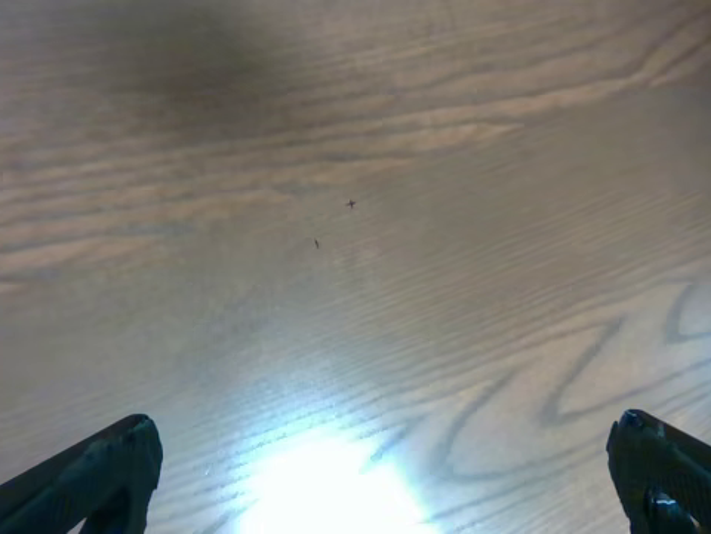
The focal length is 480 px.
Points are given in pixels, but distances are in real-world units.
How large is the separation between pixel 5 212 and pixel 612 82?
475mm

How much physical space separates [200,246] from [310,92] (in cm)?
13.7

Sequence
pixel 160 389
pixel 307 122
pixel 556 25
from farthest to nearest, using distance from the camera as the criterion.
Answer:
1. pixel 556 25
2. pixel 307 122
3. pixel 160 389

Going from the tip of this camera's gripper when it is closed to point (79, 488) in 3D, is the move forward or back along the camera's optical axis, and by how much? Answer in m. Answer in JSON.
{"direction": "back", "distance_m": 0.020}

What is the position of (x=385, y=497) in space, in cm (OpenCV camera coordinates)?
(2.2, 16.5, 34.3)

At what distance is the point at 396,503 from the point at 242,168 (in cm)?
26.2

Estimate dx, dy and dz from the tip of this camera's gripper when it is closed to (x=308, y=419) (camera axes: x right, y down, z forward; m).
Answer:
(-0.037, 0.072, 0.241)

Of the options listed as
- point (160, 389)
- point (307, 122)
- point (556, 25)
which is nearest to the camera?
point (160, 389)

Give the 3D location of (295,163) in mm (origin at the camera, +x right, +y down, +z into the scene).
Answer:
(-42, -74, 349)

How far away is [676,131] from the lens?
422mm

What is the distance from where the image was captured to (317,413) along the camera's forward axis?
13.32 inches

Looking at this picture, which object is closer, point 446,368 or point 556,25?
point 446,368

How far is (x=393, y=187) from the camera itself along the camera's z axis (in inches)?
14.28

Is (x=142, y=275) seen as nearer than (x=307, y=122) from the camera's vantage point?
Yes

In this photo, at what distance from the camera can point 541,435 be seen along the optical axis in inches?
14.60

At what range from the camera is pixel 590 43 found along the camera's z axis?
0.410 m

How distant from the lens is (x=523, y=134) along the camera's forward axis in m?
0.389

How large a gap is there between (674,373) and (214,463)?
38.2 cm

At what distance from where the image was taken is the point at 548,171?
1.283ft

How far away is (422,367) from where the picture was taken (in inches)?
14.02

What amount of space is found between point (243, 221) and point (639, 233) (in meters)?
0.332

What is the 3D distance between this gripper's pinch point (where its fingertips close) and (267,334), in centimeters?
25.0

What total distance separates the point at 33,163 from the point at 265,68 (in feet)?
0.536

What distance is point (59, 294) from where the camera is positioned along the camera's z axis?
1.027ft

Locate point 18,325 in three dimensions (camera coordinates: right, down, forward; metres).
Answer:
(-0.207, 0.036, 0.307)

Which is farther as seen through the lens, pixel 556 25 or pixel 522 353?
pixel 556 25

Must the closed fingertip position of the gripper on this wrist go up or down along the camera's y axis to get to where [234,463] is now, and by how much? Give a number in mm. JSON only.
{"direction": "down", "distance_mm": 97}
